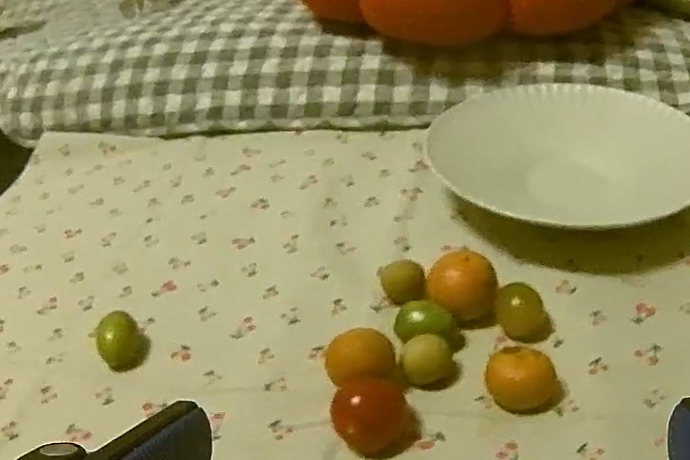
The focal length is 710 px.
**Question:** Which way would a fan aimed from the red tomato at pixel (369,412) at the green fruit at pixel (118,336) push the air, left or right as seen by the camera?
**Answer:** left

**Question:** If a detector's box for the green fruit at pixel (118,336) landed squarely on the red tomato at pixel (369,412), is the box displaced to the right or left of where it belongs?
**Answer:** right

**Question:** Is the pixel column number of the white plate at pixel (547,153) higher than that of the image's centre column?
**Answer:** yes

